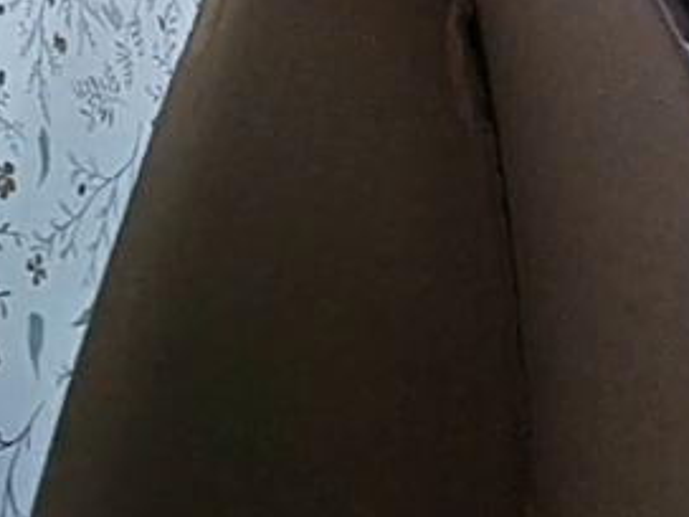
Now determine: point (6, 176) or point (462, 252), which is farther from the camera?
Answer: point (6, 176)
What depth does the camera see point (74, 102) at, in centimeters? Digits only.
Answer: 43.8
Is it the case that point (310, 24) is closer to the camera than point (355, 459)? Answer yes or no.
Answer: no
Distance of point (120, 419) from the lens, in centimeters? Digits only.
Answer: 8.0
What is the depth value of point (434, 381), in centimeters? Digits only.
Answer: 8.8
